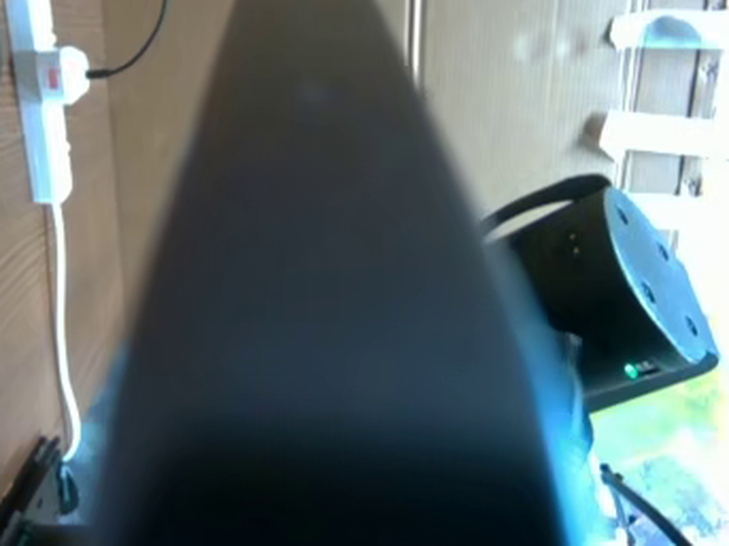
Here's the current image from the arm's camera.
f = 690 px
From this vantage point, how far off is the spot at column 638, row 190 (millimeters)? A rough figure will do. 1106 mm
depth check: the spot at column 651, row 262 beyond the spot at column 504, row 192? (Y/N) N
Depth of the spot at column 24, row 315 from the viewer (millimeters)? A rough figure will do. 617 mm
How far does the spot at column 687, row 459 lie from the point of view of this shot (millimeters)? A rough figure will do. 1277 mm
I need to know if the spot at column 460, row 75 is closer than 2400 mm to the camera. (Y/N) Y
